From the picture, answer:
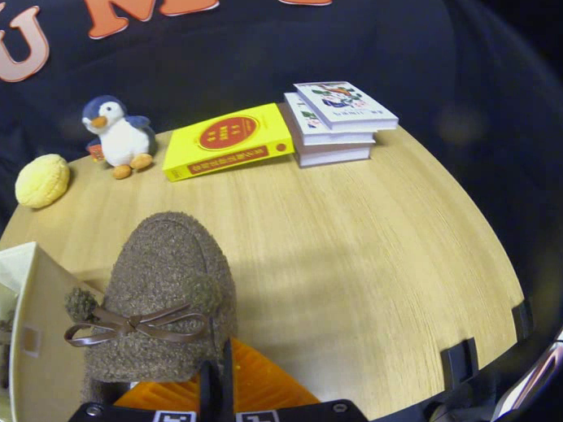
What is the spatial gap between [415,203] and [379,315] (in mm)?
240

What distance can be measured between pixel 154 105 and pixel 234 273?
2.083 ft

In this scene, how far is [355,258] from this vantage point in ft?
1.236

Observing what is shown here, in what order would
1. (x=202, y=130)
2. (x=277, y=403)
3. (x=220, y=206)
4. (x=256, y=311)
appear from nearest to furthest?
(x=277, y=403) → (x=256, y=311) → (x=220, y=206) → (x=202, y=130)

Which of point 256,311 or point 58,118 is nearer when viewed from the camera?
point 256,311

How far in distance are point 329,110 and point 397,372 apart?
521 millimetres

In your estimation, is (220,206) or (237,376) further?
(220,206)

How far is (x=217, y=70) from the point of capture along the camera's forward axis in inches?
24.55

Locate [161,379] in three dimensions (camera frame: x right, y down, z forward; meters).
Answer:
(-0.046, 0.082, 0.082)

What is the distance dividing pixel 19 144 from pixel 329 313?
1212mm

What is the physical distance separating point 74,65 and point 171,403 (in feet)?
2.939

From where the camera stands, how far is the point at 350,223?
42.1 centimetres

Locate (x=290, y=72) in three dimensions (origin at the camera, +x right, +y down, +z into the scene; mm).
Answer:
(52, -443, 660)

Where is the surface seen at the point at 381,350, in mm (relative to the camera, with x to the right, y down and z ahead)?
(138, 192, 277)

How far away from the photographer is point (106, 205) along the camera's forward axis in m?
0.481

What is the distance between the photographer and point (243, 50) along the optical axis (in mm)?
589

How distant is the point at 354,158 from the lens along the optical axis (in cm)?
52.2

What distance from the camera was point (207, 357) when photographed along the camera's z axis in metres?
0.103

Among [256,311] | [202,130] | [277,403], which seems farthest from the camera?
[202,130]

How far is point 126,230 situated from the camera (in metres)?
0.429

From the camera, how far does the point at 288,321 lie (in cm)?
31.4

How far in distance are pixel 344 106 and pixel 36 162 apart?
0.762m

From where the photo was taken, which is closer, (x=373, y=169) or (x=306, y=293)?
(x=306, y=293)
